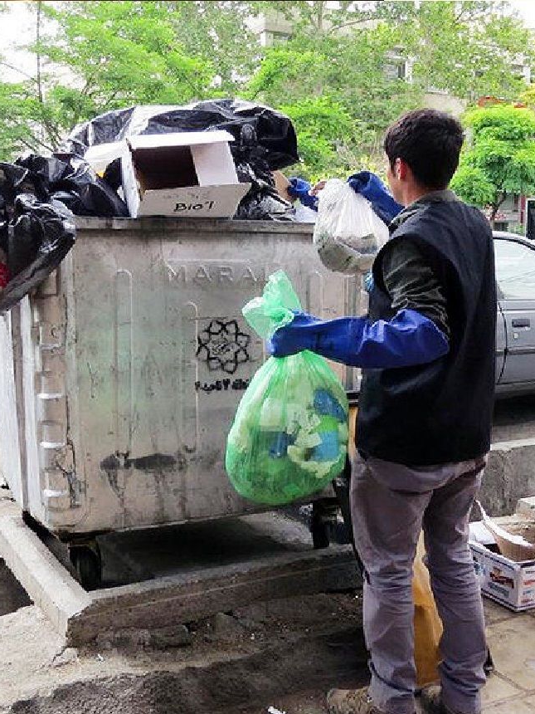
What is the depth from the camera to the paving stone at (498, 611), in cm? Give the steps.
Opposite edges: (483, 599), (518, 616)
Physical size parallel to the image plane ~ 15.9 cm
Size in pixels = sqrt((518 - 483)**2 + (616 - 599)**2) = 39 px
Focal length ~ 780 px
Depth = focal length * physical size / size in pixels = 780 * 15.9 / 39 = 318.0 cm
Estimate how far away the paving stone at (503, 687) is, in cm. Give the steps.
Opposite edges: (481, 690), (520, 690)
Physical size parallel to the image plane ~ 13.2 cm
Size in pixels = 520 - 481 = 39 px
Depth = focal length * physical size / size in pixels = 780 * 13.2 / 39 = 264.0 cm
